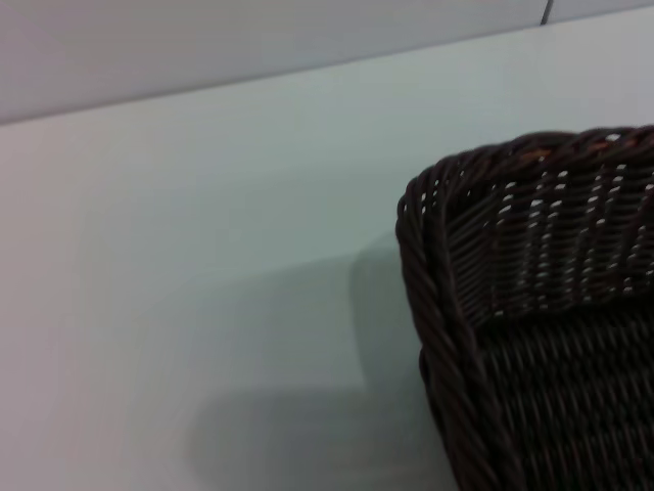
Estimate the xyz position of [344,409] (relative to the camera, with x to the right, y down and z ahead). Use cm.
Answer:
(1.4, 9.1, 35.2)

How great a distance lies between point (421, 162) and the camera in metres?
0.442

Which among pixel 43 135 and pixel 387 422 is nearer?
pixel 387 422

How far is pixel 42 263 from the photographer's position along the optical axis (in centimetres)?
41.2

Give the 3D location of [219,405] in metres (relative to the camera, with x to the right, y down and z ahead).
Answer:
(-0.057, 0.090, 0.355)

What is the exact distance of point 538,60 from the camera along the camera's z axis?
1.612 feet

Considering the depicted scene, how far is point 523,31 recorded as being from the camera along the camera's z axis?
0.511 metres

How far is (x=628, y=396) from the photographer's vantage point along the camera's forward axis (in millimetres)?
341

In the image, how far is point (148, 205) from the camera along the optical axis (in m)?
0.435

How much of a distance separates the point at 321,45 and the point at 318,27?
17mm

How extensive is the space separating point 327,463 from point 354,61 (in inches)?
12.36

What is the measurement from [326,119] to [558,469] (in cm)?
28.4

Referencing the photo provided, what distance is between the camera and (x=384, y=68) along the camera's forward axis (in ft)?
1.632

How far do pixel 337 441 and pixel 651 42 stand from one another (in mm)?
401

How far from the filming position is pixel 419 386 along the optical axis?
1.182 feet

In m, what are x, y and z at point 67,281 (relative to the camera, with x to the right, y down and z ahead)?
(-0.162, 0.022, 0.403)

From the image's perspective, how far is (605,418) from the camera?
33.4 centimetres

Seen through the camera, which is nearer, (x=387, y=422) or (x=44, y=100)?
(x=387, y=422)

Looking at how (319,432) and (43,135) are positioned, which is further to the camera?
(43,135)

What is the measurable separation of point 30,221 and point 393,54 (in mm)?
302

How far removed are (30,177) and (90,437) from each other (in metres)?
0.205
